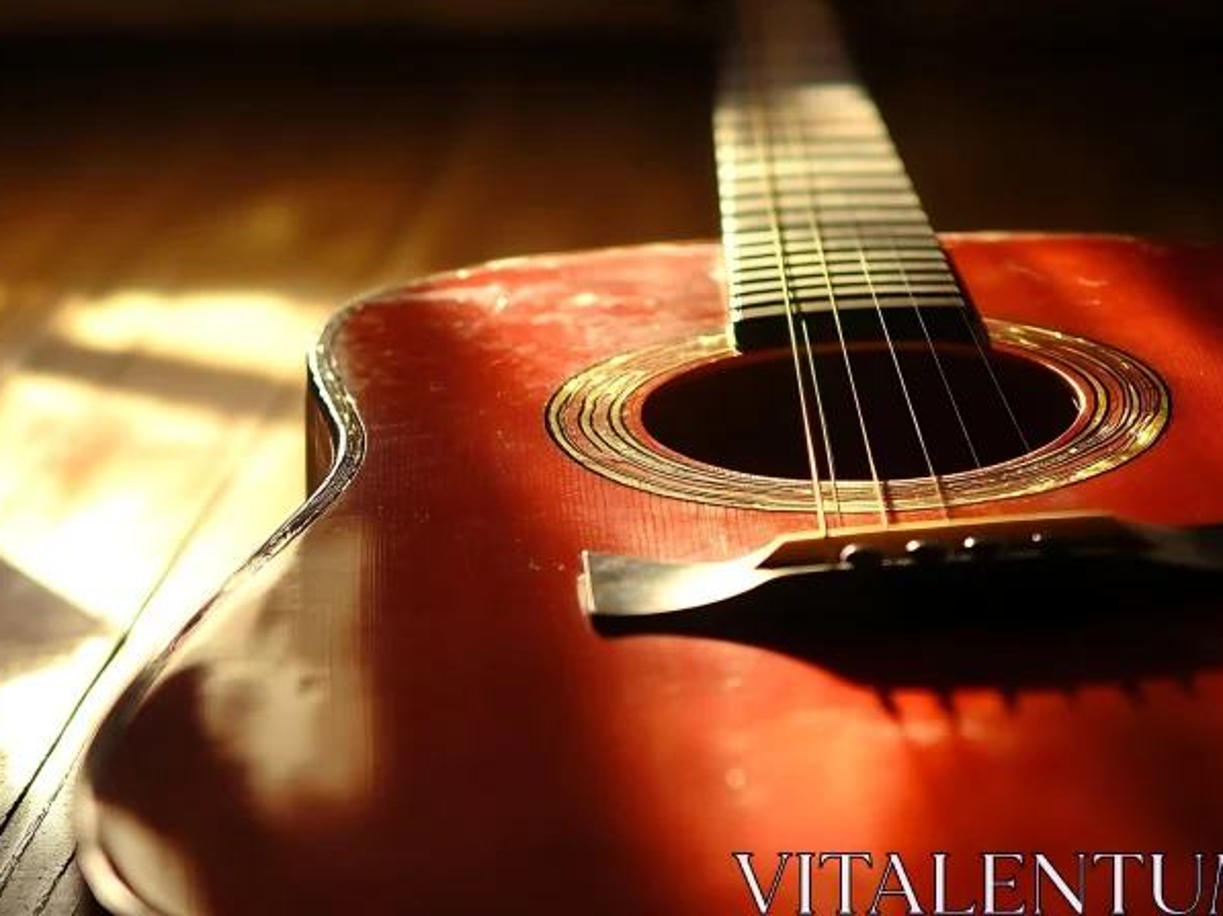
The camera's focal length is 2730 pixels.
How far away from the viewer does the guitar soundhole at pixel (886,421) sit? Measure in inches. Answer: Its depth is about 24.7 in.
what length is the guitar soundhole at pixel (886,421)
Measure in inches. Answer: Roughly 3.9 in at its longest.
